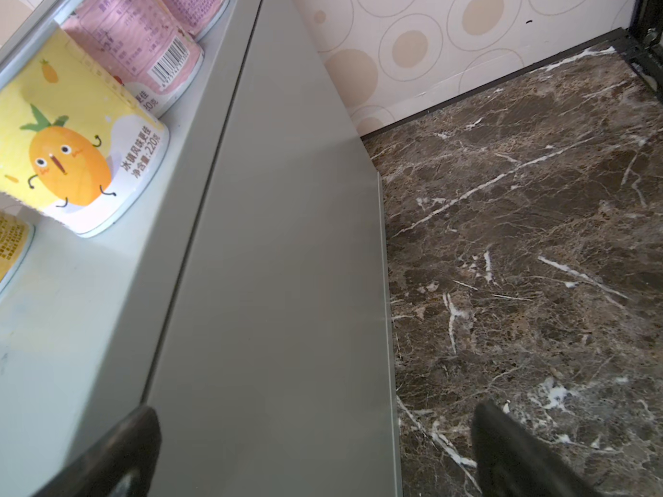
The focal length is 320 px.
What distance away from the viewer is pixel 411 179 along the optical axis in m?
0.54

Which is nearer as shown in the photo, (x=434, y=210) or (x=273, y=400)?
(x=273, y=400)

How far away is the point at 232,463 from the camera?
15.0 centimetres

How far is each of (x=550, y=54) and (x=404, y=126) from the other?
249 mm

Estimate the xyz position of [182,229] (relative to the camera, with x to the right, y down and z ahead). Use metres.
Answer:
(-0.071, -0.009, 0.148)

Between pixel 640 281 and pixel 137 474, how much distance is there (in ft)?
1.47

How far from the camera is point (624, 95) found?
439mm

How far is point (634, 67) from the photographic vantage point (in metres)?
0.46

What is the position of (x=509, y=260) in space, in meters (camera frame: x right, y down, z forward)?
(0.218, 0.012, 0.410)

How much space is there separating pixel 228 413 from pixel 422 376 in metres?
0.29

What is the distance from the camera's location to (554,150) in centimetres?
44.7

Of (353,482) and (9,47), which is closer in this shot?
(353,482)

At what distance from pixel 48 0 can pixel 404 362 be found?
0.68 metres

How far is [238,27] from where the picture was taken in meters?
0.23

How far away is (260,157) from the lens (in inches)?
8.78

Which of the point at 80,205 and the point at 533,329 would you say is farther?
the point at 533,329

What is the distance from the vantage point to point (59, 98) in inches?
4.81

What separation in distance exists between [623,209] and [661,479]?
0.25 metres

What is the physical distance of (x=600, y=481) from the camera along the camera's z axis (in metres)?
0.29

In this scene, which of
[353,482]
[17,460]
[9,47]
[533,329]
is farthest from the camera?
[9,47]

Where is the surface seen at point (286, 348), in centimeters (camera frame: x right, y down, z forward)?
(-3.0, 6.0, 20.9)

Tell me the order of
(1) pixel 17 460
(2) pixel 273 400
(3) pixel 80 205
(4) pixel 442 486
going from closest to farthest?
(1) pixel 17 460 → (3) pixel 80 205 → (2) pixel 273 400 → (4) pixel 442 486

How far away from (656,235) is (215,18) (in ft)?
1.53
